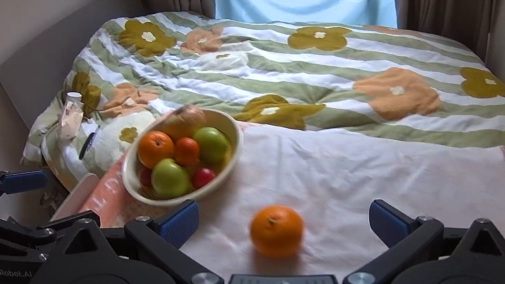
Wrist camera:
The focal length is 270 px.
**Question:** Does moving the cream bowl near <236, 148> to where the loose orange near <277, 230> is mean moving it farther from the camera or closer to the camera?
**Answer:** Closer.

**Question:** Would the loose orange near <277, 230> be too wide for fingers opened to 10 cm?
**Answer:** No.

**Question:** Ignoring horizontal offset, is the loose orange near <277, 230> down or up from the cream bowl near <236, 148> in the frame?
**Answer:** Down.

